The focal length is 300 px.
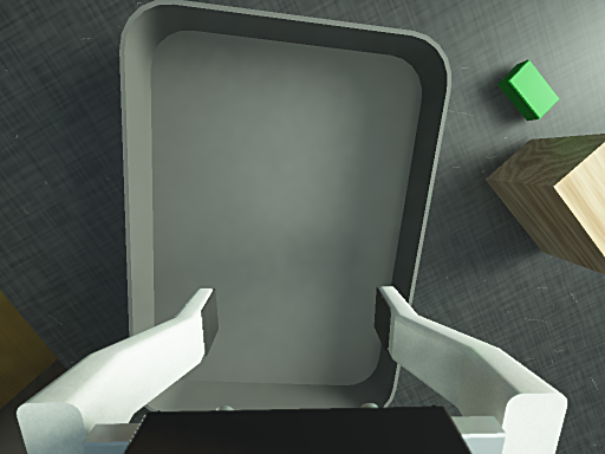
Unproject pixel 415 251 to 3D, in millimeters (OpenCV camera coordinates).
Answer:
(91, 19, 243)

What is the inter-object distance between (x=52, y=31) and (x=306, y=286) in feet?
0.933

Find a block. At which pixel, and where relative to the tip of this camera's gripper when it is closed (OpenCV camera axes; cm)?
[559,195], offset (17.9, -6.1, 6.0)

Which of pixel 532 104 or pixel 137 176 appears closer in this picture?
pixel 137 176

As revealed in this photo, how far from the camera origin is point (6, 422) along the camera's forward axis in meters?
0.334

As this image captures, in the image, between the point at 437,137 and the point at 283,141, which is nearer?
the point at 437,137

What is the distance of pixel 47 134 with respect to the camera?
0.243 metres

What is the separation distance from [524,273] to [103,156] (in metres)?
0.398

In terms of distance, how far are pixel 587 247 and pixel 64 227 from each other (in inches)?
16.54

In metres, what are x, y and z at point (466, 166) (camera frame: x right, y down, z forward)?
(0.146, -0.054, 0.270)

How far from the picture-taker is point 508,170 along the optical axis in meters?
0.257

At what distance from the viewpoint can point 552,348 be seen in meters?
0.319

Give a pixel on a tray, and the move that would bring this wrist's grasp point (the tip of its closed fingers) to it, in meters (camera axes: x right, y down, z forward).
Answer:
(277, 194), offset (-0.019, -0.068, 0.114)

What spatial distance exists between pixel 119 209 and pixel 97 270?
60 millimetres

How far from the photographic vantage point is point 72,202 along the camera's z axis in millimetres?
256

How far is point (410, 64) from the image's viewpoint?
0.804ft

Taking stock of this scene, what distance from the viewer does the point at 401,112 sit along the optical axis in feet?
0.832

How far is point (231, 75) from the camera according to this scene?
239 millimetres
